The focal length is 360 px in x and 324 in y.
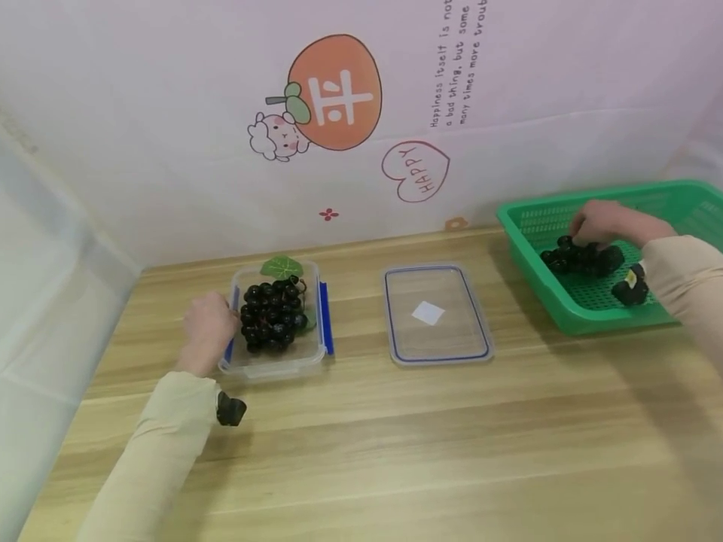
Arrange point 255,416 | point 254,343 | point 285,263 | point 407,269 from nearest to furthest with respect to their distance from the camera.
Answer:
point 255,416
point 254,343
point 285,263
point 407,269

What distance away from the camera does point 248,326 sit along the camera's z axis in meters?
0.538

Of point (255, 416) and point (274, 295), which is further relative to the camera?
point (274, 295)

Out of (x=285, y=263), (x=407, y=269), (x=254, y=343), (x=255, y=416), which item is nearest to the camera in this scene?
(x=255, y=416)

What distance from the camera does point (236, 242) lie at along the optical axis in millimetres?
684

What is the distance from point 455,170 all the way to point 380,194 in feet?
0.432

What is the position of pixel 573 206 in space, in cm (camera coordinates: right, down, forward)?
(35.7, -12.2, 62.3)

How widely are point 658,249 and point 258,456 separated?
1.706ft

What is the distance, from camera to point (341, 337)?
1.810 ft

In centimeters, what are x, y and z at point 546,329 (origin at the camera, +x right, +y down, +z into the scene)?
(27.8, 9.8, 55.4)

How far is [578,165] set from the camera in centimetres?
65.1

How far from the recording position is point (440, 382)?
1.619 feet

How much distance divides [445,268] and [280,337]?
1.036ft

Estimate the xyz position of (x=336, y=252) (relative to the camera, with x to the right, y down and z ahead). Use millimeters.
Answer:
(-50, -40, 699)

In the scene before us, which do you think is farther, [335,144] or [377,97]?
[335,144]

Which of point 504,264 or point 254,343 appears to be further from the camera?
point 504,264

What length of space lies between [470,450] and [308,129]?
0.511 metres

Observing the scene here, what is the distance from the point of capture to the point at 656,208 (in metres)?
0.673

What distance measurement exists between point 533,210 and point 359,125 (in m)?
0.334

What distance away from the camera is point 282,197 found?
0.608 metres

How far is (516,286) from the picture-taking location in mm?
621

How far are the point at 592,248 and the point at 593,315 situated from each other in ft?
0.483

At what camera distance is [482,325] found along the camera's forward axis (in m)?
0.546
